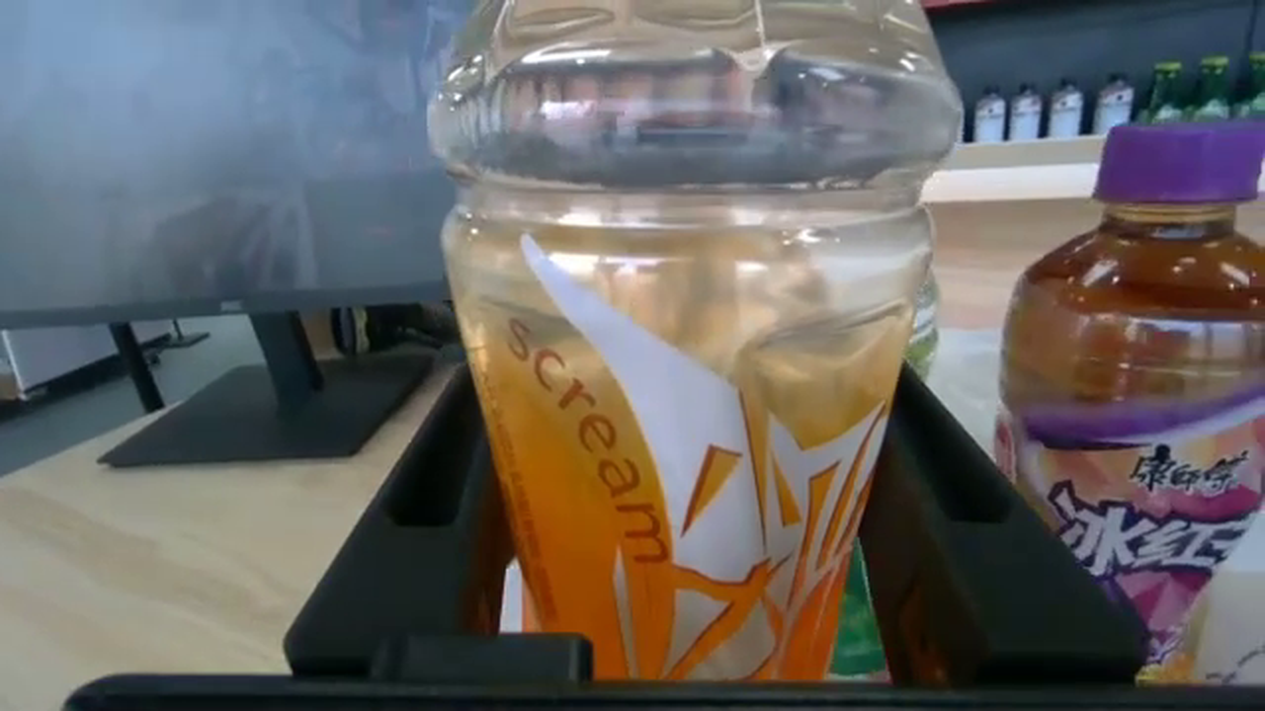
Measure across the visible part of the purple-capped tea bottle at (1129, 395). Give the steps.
Physical size ≈ 12.3 cm
Endpoints: (1129, 127), (1129, 601)
Size in the image = 601 − 127 = 474 px
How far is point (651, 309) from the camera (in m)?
0.068
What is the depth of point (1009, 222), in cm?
45.6
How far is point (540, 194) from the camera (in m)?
0.070
